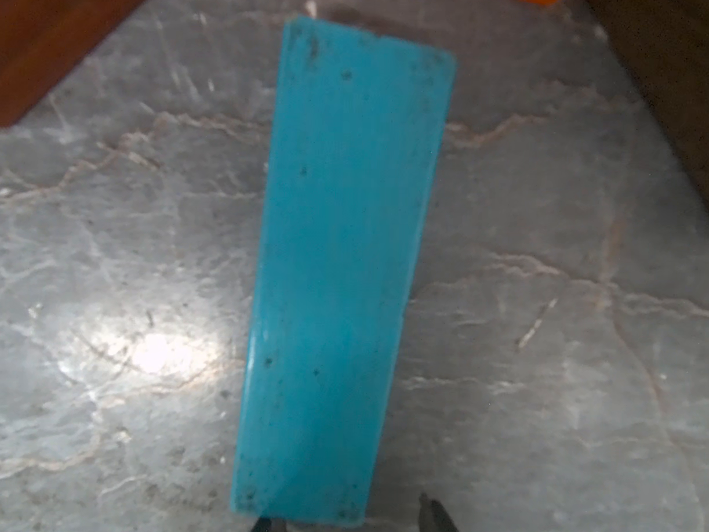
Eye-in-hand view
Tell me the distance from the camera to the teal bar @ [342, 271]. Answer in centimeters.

7.3 cm

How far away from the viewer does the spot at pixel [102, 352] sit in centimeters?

8.7 cm

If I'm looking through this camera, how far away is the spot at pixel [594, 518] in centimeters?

10.4 cm

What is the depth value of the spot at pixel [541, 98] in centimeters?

8.4 cm

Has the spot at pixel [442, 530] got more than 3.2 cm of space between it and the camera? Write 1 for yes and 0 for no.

1

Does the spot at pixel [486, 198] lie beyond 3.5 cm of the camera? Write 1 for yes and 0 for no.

1

